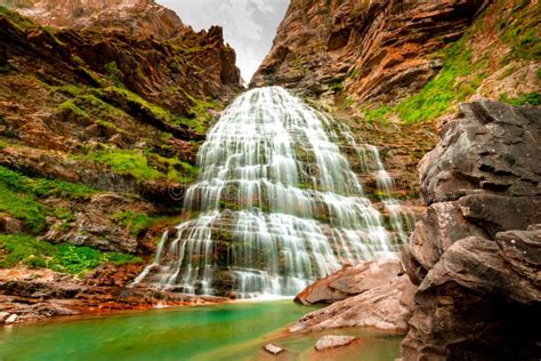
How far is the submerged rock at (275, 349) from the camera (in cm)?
551.2
